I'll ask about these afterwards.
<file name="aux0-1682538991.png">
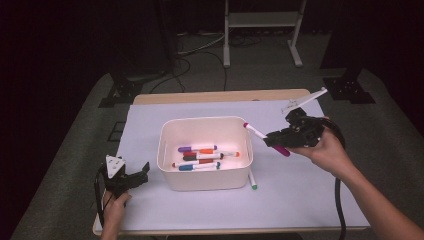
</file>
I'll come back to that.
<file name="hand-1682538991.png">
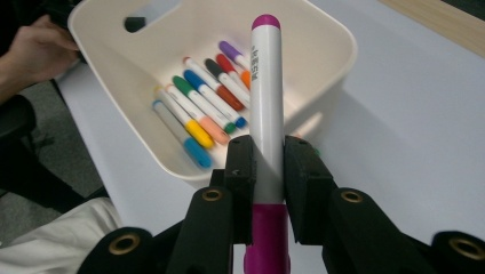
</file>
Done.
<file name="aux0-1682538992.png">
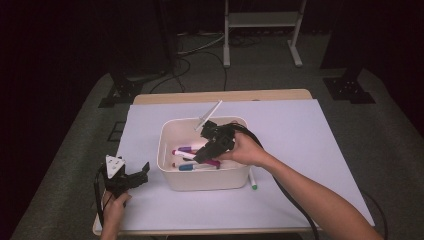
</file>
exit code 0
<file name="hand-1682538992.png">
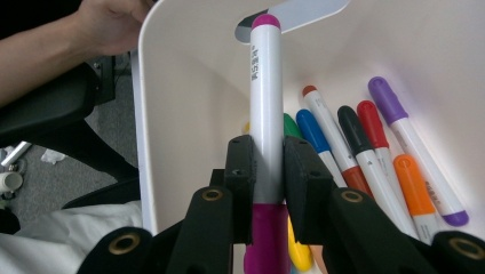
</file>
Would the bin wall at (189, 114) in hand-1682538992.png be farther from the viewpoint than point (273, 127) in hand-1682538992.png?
Yes.
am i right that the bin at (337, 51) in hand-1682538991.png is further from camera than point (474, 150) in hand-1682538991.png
No.
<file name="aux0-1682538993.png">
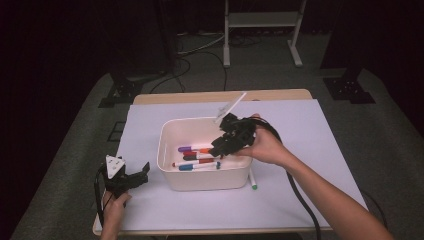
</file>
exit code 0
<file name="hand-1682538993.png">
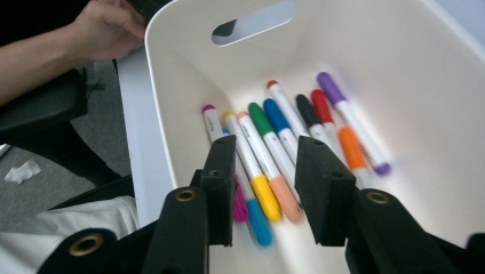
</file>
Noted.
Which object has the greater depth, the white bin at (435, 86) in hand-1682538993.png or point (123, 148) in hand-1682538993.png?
point (123, 148) in hand-1682538993.png
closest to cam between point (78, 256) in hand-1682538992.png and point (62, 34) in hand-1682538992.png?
point (62, 34) in hand-1682538992.png
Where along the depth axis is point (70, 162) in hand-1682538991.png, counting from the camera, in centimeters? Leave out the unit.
118.6
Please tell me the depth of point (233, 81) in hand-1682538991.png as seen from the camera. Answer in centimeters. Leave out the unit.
34.6
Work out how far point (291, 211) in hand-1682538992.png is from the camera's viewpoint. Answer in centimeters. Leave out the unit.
8.7
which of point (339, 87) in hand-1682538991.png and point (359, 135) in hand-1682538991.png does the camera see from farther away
point (359, 135) in hand-1682538991.png
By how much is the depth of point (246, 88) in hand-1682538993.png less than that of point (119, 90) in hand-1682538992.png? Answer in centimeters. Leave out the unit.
93.5
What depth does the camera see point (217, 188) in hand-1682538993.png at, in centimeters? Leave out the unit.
7.4
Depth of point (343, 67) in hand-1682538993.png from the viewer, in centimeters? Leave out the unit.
27.5
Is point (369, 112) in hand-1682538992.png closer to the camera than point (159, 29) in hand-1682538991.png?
Yes.
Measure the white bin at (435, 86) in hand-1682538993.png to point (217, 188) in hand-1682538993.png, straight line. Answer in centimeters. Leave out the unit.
19.0
